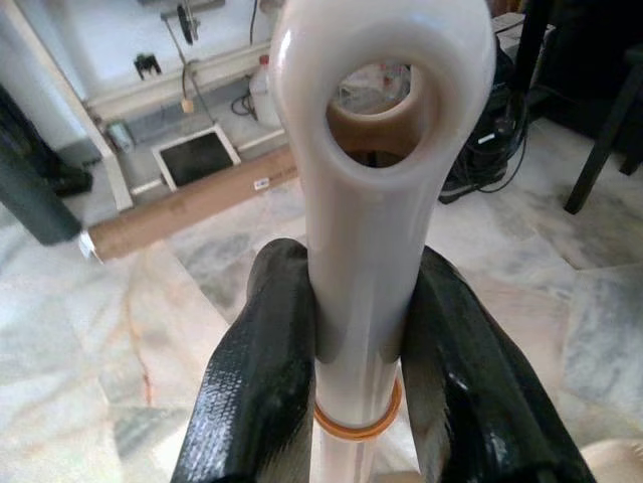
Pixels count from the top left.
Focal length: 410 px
pixel column 122, row 468 depth from viewpoint:
801 millimeters.
distance camera to pixel column 128, row 288:
1088 millimeters.
camera-to-pixel column 110, row 289 distance:
1090 millimeters.
real distance pixel column 128, row 288 to pixel column 570, row 302:
1095 millimeters.
pixel column 367, row 406 depth estimate:
99 millimeters.
estimated depth of pixel column 570, row 302:
935 millimeters.
pixel column 606, row 239 distance from viewpoint:
1035 millimeters.
